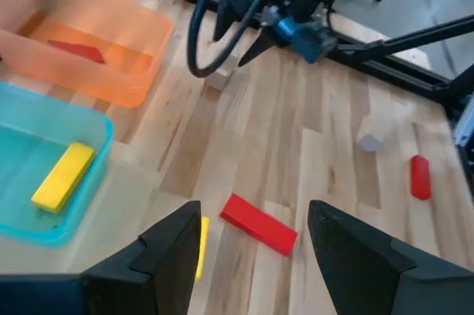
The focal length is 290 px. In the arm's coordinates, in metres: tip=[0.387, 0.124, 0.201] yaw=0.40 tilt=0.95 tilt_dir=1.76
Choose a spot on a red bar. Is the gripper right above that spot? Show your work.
Red bar: pixel (257, 224)
Spot straight below the gripper: (184, 300)
Error right in the image ≈ 0.074 m
Error up in the image ≈ 0.080 m
Image right, in the arm's axes = (cos(yaw), sin(yaw)) = (cos(0.40), sin(0.40)) = (0.921, 0.389)
Image up, in the arm's axes = (-sin(yaw), cos(yaw)) = (-0.389, 0.921)
Move = error right × image right + error up × image up = 0.074 × (0.921, 0.389) + 0.080 × (-0.389, 0.921) = (0.037, 0.102) m
Goal = tip + move = (0.387, 0.124) + (0.037, 0.102) = (0.424, 0.226) m
Length of the move = √(0.037² + 0.102²) = 0.109 m
Lined up (within 0.02 m)? 0.109 ≥ 0.02, so no
